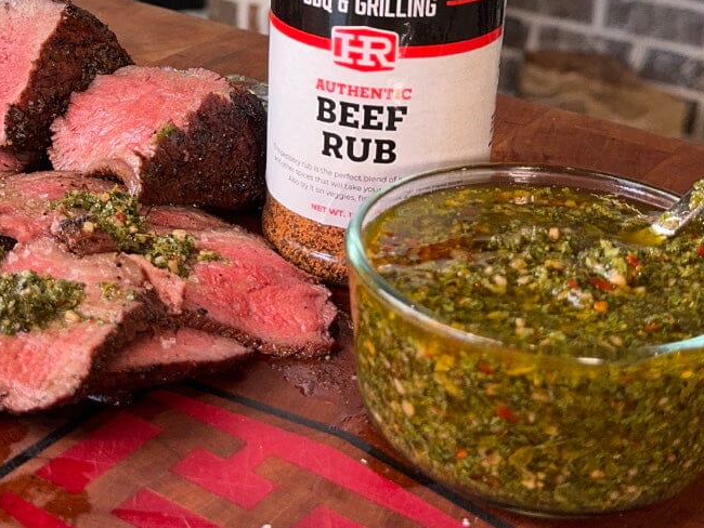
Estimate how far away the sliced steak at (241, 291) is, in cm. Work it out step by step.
Edge pixels: (152, 228), (332, 300)
True span ≈ 5.7 cm
Span in the image = sqrt((332 - 152)^2 + (300 - 228)^2) = 194 px
Focal length ≈ 1330 px
Depth = focal length * true span / span in the image = 1330 * 5.7 / 194 = 39.1 cm
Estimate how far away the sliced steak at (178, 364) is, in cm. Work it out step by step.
Edge pixels: (86, 395), (246, 347)
True span ≈ 4.6 cm
Span in the image = sqrt((246 - 86)^2 + (395 - 347)^2) = 167 px
Depth = focal length * true span / span in the image = 1330 * 4.6 / 167 = 36.6 cm
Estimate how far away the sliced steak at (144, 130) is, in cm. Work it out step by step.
Edge pixels: (52, 129), (264, 144)
True span ≈ 7.2 cm
Span in the image = sqrt((264 - 52)^2 + (144 - 129)^2) = 213 px
Depth = focal length * true span / span in the image = 1330 * 7.2 / 213 = 45.0 cm
